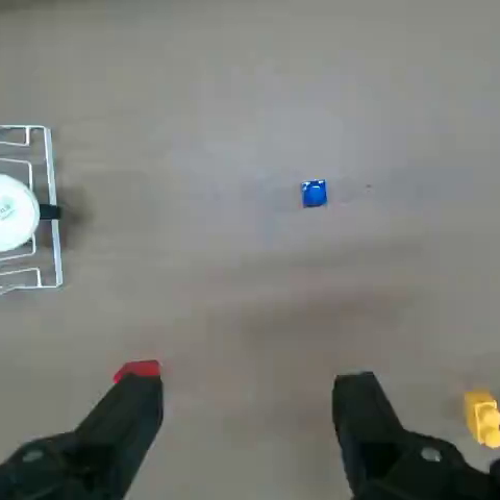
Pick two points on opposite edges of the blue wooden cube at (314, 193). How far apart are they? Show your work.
True size ~ 3.4 cm
Edge pixels: (314, 180), (314, 206)
Apparent size = 206 - 180 = 26 px
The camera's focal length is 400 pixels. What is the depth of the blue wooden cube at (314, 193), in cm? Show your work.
Distance = focal length * true size / apparent size = 400 * 3.4 / 26 = 52.3 cm
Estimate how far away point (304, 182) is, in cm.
56.6
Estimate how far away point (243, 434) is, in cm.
61.7
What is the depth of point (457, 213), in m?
0.57
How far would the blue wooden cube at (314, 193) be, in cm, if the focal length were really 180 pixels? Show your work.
Distance = focal length * true size / apparent size = 180 * 3.4 / 26 = 23.5 cm
